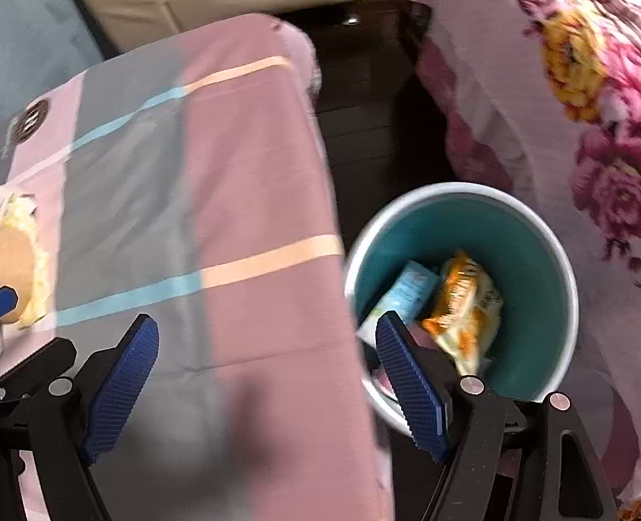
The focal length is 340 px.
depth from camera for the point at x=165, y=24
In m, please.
0.783 meters

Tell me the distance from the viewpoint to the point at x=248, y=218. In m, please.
0.250 meters

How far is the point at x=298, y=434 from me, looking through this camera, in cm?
20.1 centimeters

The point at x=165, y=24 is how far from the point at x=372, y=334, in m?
1.044 meters

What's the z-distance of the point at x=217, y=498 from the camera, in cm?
18.7 centimeters

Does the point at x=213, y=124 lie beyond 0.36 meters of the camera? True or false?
false

